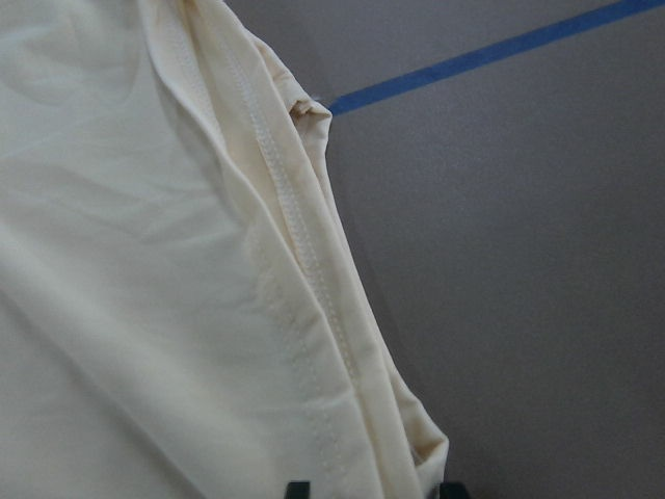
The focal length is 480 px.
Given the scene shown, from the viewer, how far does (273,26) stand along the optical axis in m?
0.260

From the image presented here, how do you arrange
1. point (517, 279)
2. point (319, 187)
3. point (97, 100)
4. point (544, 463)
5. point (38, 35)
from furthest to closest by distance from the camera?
point (38, 35) > point (97, 100) > point (319, 187) > point (517, 279) > point (544, 463)

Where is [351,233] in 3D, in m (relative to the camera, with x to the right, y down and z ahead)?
(0.008, -0.006, 0.203)

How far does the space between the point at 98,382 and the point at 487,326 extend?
0.154m

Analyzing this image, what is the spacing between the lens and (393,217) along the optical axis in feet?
0.663

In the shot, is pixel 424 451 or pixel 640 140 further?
pixel 640 140

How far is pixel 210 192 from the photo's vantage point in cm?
22.1

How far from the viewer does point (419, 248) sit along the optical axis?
0.639 ft

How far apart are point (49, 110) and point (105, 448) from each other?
0.580 ft

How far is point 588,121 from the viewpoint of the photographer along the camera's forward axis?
0.671 ft

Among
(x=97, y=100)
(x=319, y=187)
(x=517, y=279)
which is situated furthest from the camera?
(x=97, y=100)

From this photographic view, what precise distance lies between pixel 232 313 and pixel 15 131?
0.534ft

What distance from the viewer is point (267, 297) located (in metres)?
0.194

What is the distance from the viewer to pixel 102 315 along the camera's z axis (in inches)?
8.03

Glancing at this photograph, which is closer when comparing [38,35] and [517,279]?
[517,279]

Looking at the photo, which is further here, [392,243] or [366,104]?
[366,104]

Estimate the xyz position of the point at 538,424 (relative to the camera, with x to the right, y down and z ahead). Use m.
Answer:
(0.069, 0.060, 0.162)

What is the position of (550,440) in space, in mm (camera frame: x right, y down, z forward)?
(72, 64, 160)

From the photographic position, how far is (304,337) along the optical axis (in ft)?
0.607

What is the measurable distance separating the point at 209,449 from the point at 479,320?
0.361ft

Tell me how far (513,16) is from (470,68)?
0.038 metres

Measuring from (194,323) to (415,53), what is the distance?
163 mm

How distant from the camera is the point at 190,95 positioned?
9.08 inches
